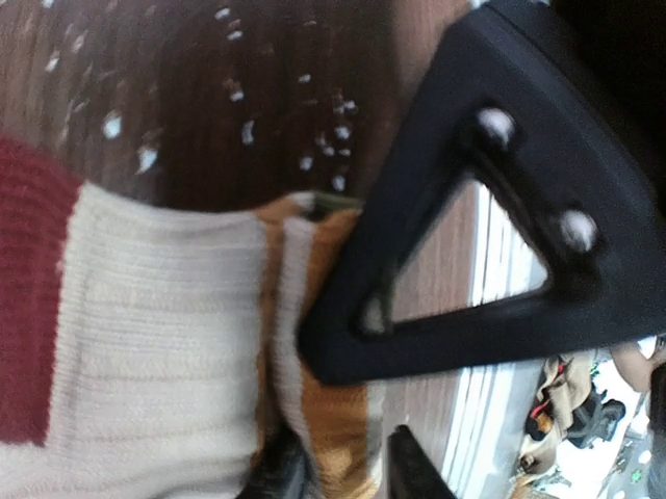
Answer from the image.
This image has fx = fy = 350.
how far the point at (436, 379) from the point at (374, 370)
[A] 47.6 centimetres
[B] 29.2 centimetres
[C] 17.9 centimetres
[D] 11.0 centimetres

[D] 11.0 centimetres

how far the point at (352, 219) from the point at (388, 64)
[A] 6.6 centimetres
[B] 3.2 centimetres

[A] 6.6 centimetres

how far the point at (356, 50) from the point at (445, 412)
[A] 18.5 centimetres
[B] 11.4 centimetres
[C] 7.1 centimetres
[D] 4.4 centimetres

[A] 18.5 centimetres

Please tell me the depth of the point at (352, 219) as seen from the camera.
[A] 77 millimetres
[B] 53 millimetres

[A] 77 millimetres

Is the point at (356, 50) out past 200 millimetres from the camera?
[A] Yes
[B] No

[B] No

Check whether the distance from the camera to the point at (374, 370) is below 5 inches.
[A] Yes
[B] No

[A] Yes

